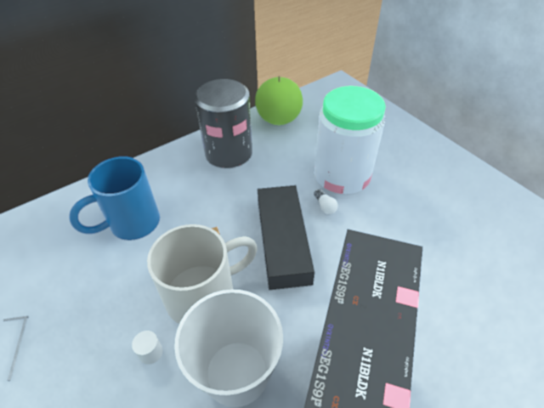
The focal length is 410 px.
[request] Pixel (108, 217) is how far from the jar at pixel (348, 138)?
[reply] Measured point to point, the jar at pixel (348, 138) and pixel (108, 217) are 306 mm apart.
[request] Can you estimate how far the cup at pixel (229, 346) is from the mug at pixel (193, 266)?
[reply] The distance separating the mug at pixel (193, 266) and the cup at pixel (229, 346) is roughly 109 mm.
[request] Find the distance between pixel (92, 189) and the hex key at pixel (19, 342).
[reply] From pixel (92, 189) to the hex key at pixel (19, 342) it is 179 mm.
[request] how far apart pixel (201, 379) and pixel (108, 137)
[reply] Pixel (201, 379) and pixel (108, 137) sit about 722 mm from each other.
[request] Length of the straight line joining pixel (155, 271) and pixel (266, 339)?
[reply] Straight-line distance, pixel (155, 271) to pixel (266, 339): 134 mm.
[request] Depth reading at pixel (155, 271)?
[reply] Along the camera's viewing axis, pixel (155, 271) is 422 mm out.
